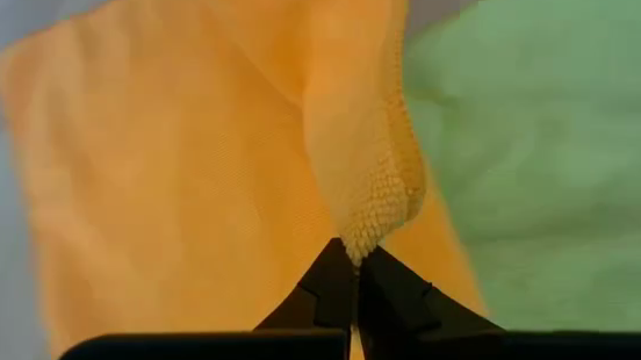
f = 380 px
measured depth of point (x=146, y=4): 0.28 m
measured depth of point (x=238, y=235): 0.23 m
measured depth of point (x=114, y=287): 0.23 m
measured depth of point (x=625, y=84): 0.23 m
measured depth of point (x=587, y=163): 0.22 m
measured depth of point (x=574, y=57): 0.24 m
